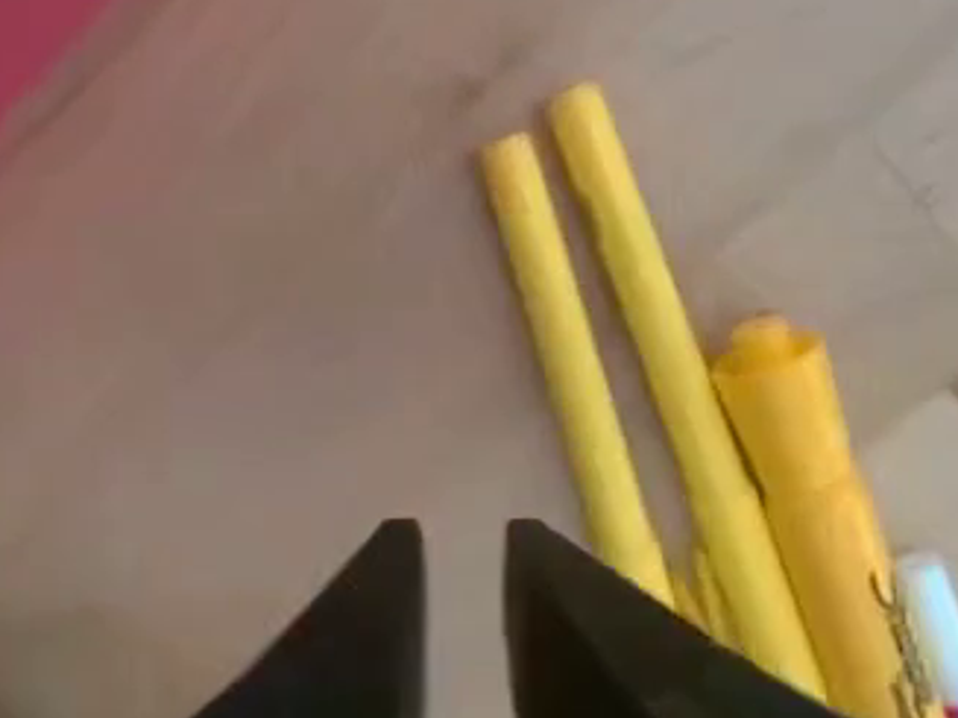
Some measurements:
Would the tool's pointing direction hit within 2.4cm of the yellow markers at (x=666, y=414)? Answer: Nope.
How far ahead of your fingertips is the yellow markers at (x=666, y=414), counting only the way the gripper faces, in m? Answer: 0.056
